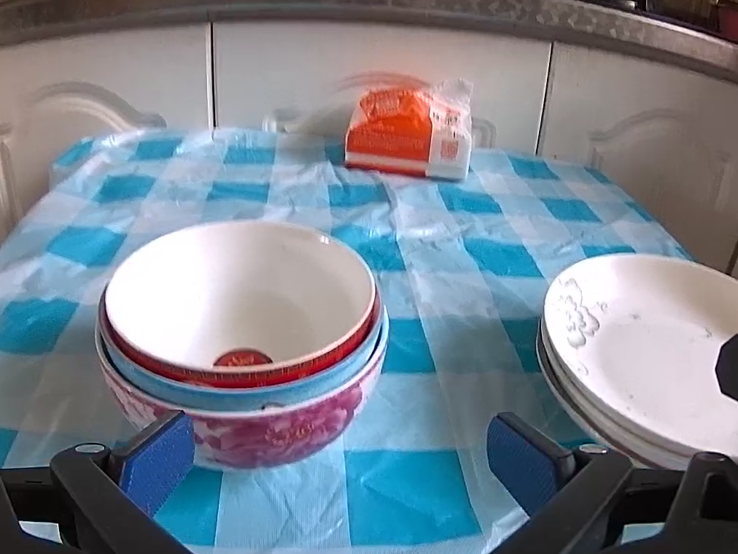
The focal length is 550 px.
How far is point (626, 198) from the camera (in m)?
0.566
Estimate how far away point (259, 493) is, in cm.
22.6
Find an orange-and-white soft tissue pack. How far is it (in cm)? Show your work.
Position in the image: (410, 133)
Edge pixels: (347, 129), (471, 129)
Span in the image = 471 - 347 = 124 px
Actual span ≈ 12.7 cm
Depth = focal length · actual span / span in the image = 550 · 12.7 / 124 = 56.3 cm
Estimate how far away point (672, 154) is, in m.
0.656
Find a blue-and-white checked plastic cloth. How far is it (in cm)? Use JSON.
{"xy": [416, 487], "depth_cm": 23.4}
